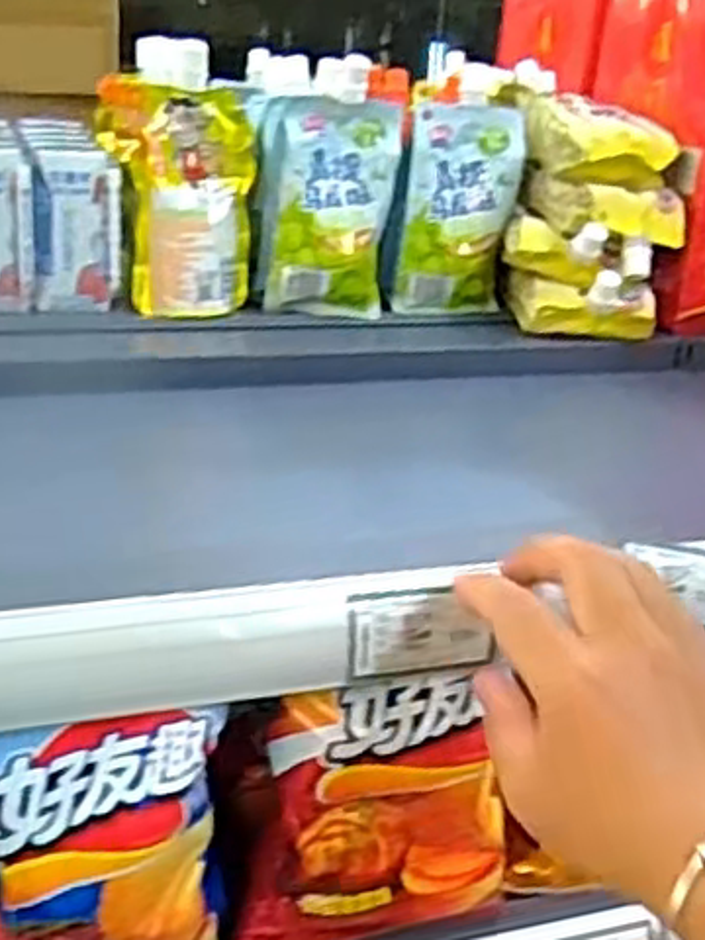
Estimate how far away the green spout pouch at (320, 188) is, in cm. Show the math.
Edges: (337, 59), (319, 317)
True span ≈ 17.3 cm
Span in the image = sqrt((337 - 319)^2 + (317 - 59)^2) = 259 px
Focal length ≈ 1160 px
Distance = focal length * true span / span in the image = 1160 * 17.3 / 259 = 77.5 cm
